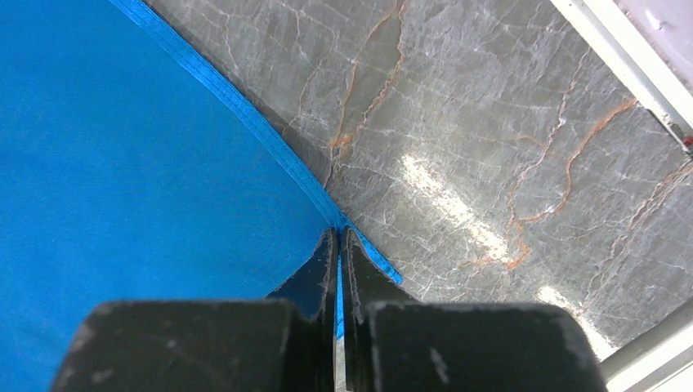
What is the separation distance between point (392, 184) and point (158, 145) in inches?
4.35

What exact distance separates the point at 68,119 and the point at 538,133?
21.4 cm

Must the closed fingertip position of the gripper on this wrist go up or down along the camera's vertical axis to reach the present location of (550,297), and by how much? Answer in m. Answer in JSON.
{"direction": "down", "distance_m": 0.033}

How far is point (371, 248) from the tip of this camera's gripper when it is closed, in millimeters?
27

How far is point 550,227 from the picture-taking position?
165 mm

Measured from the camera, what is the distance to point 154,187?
0.554 ft

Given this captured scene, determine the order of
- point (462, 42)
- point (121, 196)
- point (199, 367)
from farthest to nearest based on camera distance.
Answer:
point (121, 196) > point (462, 42) > point (199, 367)

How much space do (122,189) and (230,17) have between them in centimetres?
9.6

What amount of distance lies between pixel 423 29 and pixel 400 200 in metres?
0.074

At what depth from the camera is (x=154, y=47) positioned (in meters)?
0.152

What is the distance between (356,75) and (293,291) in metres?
0.104

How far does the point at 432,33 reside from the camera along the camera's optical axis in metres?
0.148

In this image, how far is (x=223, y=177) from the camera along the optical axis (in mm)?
166

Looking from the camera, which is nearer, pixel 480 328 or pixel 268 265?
pixel 480 328

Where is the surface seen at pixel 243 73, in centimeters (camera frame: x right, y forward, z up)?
(-4.5, 15.5, 5.4)

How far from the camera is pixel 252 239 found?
17.3 cm

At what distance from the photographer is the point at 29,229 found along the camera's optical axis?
17.7 cm

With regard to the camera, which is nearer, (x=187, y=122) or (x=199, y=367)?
(x=199, y=367)

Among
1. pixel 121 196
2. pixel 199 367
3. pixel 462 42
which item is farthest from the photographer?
pixel 121 196

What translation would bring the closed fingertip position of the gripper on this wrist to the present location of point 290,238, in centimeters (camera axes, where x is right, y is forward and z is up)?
(-2.5, 2.2, -0.3)

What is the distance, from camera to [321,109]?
157 millimetres

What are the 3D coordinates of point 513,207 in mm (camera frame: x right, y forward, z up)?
(79, 164, -5)

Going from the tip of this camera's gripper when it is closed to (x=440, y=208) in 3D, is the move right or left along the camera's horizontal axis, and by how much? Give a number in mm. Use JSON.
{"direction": "right", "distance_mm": 47}

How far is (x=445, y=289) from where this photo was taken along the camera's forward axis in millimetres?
175

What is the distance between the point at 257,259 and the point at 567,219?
15.0cm

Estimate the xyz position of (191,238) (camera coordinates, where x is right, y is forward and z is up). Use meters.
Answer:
(-0.076, 0.175, -0.021)

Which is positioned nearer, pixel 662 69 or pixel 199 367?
pixel 199 367
